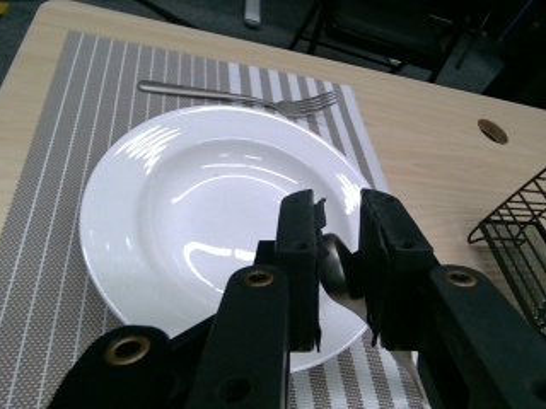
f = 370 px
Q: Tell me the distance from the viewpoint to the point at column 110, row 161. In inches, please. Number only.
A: 10.0
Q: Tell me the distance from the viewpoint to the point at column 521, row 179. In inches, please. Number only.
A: 17.2
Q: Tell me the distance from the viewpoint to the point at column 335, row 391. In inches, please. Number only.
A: 9.3
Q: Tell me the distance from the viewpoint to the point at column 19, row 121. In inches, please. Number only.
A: 11.6
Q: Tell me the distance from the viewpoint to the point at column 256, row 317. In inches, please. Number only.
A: 2.4
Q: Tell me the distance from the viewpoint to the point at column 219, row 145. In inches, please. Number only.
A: 11.9
